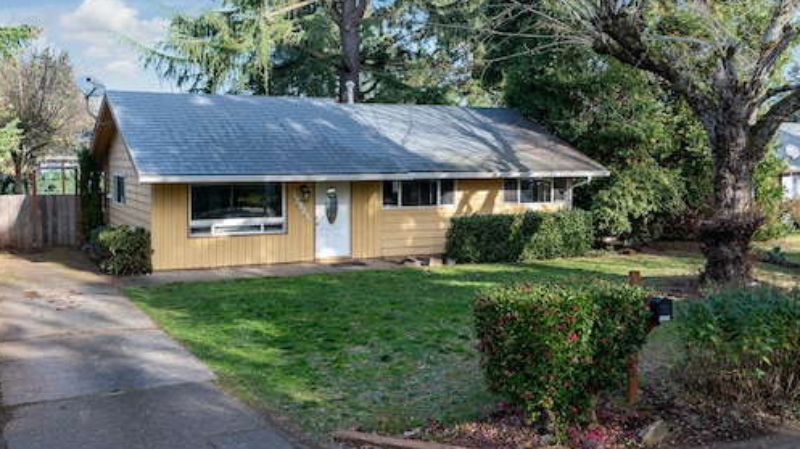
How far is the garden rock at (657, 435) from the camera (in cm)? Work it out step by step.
Opposite edges: (641, 442), (669, 425)
Actual size: about 26.3 cm
Apparent size = sqrt((669 - 641)^2 + (442 - 425)^2) = 33 px
Focal length: about 710 px
Distance = focal length * actual size / apparent size = 710 * 26.3 / 33 = 565.8 cm
